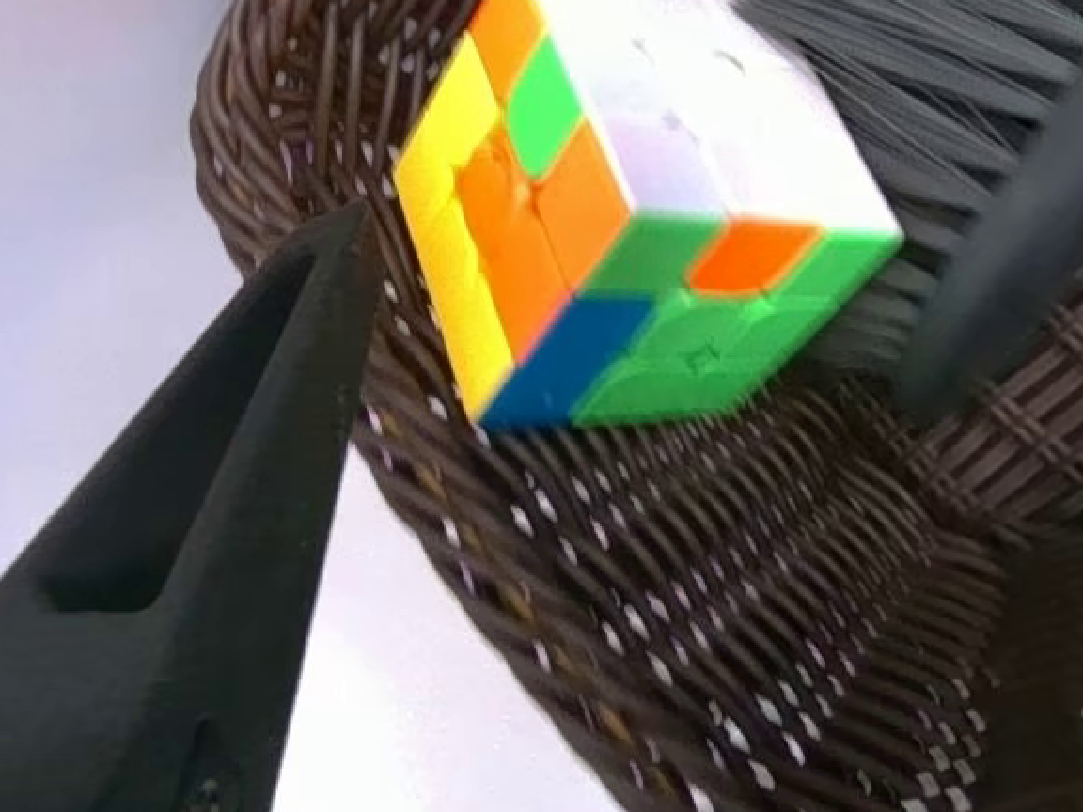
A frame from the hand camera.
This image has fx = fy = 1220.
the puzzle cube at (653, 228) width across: 77 mm.
